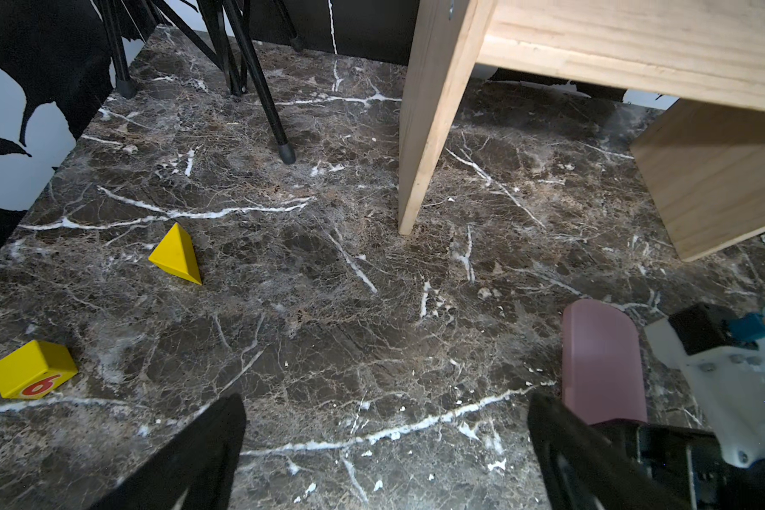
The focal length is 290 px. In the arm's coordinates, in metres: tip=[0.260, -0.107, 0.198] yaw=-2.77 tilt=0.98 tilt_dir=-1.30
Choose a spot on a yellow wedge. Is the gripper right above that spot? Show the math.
Yellow wedge: pixel (175, 256)
Going straight down, the gripper lands at: (358, 413)
Offset right in the image ≈ -0.176 m
Offset up in the image ≈ 0.120 m
Image right, in the arm's axes = (cos(yaw), sin(yaw)) = (cos(-2.77), sin(-2.77)) = (-0.932, -0.363)
Image up, in the arm's axes = (-sin(yaw), cos(yaw)) = (0.363, -0.932)
Move = offset right × image right + offset up × image up = -0.176 × (-0.932, -0.363) + 0.120 × (0.363, -0.932) = (0.208, -0.048) m
Target = tip + move = (0.260, -0.107) + (0.208, -0.048) = (0.468, -0.155) m
Distance to move = √(0.208² + (-0.048)²) = 0.213 m
Lined up (within 0.02 m)? 0.213 ≥ 0.02, so no
